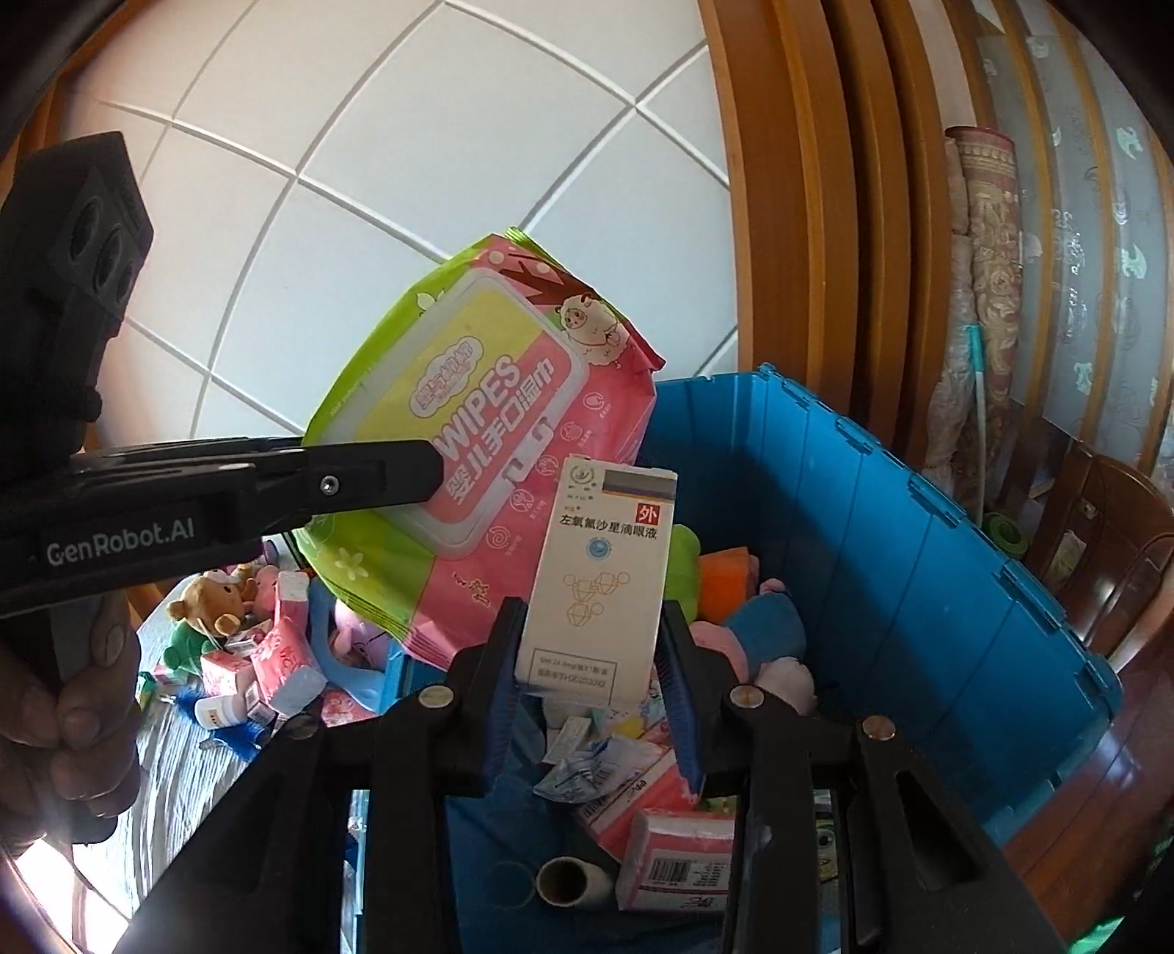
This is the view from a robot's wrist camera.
<question>Next, the distance between the white medicine box at pixel 599,573 and the cardboard roll at pixel 573,881. Give it in mm.</question>
<answer>~342 mm</answer>
<question>width of the white medicine box at pixel 599,573 (mm)?</question>
<answer>~31 mm</answer>
